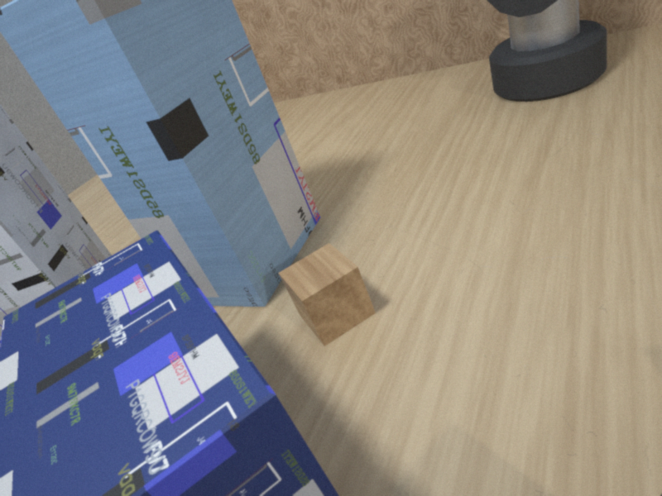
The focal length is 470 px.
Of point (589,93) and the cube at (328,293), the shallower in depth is the cube at (328,293).
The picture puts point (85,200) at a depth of 55.2 cm.
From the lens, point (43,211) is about 27.1 cm away.
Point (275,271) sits 27.6 cm from the camera.
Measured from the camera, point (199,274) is 26.6 cm away.
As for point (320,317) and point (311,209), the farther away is point (311,209).
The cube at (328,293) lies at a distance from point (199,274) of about 9.1 cm.
